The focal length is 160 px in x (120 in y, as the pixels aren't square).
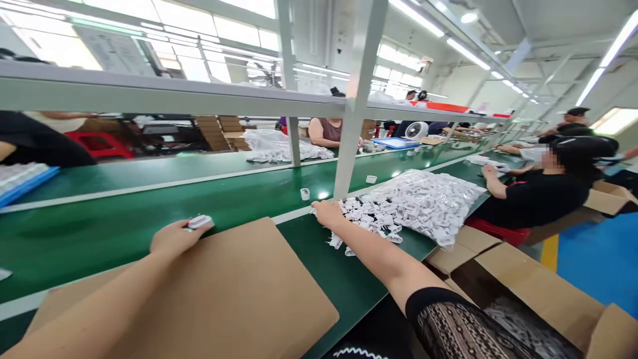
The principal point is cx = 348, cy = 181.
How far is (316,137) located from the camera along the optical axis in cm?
127.5

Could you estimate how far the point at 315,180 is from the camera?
1033mm

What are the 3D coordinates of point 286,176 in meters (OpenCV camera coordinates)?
(-0.419, -0.048, 1.053)

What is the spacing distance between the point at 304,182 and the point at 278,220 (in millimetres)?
512

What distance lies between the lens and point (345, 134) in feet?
1.390

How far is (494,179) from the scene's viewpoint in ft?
2.924

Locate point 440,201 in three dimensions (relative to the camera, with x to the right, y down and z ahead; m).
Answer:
(0.323, 0.090, 0.544)

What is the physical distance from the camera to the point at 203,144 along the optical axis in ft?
8.559

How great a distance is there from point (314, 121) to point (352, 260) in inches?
50.38

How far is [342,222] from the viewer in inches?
15.76

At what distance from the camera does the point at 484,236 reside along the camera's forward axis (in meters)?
0.701

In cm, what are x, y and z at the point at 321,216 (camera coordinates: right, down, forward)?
(-7.6, 13.3, 44.9)

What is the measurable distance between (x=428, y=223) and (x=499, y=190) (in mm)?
625

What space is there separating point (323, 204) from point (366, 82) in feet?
1.437

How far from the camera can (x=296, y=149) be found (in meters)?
0.820

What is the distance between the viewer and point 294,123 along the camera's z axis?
29.17 inches

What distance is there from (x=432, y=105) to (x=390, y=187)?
547mm
